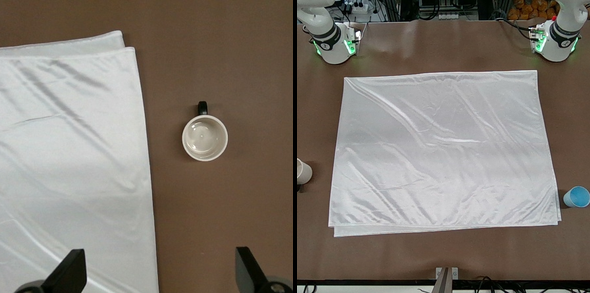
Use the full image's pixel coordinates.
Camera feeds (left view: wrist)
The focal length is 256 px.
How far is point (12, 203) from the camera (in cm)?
59.5
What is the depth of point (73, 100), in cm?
58.0
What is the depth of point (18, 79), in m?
0.56
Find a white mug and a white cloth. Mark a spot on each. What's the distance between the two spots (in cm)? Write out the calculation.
White mug: pixel (204, 138), depth ≈ 55.0 cm
White cloth: pixel (51, 164), depth ≈ 59.3 cm
Gap across the image ≈ 35.7 cm
Depth gap = 59.3 - 55.0 = 4.3 cm
Straight-line distance = √(gap across the image² + depth gap²) = √(35.7² + 4.3²) = 36.0 cm
